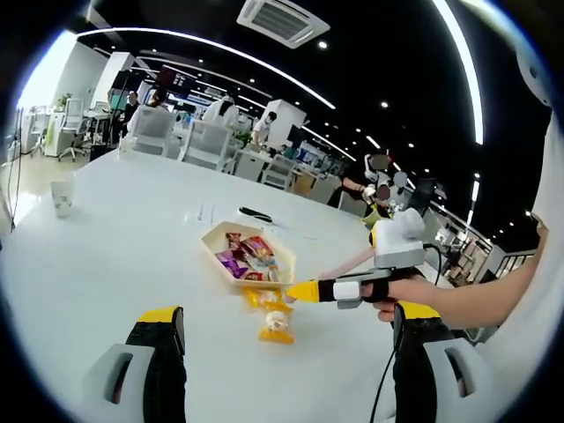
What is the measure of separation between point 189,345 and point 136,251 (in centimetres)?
19.6

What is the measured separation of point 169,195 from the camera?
1.600ft

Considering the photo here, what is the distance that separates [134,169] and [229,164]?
4.888 ft

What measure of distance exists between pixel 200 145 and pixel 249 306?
1.786 m

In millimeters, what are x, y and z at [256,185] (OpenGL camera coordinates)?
(-170, 196, -1042)

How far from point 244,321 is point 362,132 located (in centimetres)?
564.8

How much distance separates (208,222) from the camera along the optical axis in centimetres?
46.2

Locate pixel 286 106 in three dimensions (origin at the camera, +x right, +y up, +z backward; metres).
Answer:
(0.027, 3.445, -4.914)

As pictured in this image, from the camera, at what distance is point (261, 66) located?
11.187 feet

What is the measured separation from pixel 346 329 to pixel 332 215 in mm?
927

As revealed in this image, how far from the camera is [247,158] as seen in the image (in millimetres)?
2758

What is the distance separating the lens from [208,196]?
0.616 metres

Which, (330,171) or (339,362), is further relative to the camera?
(330,171)

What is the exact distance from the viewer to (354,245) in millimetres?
833

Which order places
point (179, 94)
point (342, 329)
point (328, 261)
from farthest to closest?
1. point (179, 94)
2. point (328, 261)
3. point (342, 329)

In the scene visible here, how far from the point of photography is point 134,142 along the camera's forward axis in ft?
2.011

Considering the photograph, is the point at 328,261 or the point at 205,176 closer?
the point at 328,261

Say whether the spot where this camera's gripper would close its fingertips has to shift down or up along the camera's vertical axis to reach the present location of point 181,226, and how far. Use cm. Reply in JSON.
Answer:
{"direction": "up", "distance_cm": 3.4}

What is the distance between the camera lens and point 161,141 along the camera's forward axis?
1469 millimetres

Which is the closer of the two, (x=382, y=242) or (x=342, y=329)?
(x=382, y=242)

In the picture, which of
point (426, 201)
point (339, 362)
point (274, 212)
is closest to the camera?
point (339, 362)

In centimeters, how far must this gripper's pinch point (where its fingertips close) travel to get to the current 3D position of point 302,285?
11.4

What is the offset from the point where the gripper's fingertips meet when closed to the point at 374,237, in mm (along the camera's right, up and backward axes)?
(120, 27, -104)

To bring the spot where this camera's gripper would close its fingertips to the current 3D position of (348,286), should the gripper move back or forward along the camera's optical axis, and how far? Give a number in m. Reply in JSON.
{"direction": "forward", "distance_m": 0.075}

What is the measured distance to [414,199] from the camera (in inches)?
74.41

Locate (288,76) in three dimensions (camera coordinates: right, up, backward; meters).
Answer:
(0.055, 2.980, -3.035)

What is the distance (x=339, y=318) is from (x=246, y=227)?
12.18 inches
